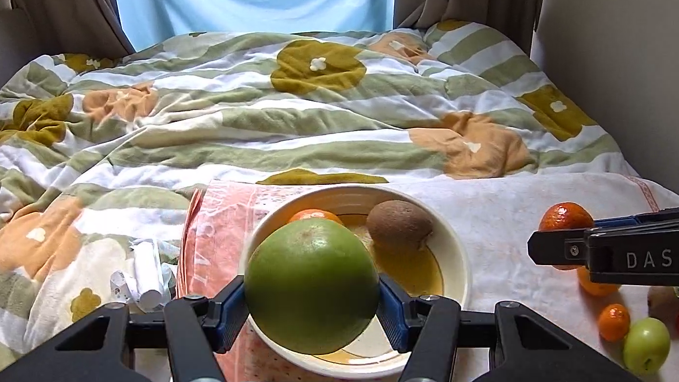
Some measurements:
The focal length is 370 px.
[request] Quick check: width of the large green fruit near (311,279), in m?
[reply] Just about 0.046 m.
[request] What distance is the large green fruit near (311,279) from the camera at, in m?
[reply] Roughly 0.114 m from the viewpoint.
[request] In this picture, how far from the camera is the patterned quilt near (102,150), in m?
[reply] The patterned quilt sits about 0.802 m away.
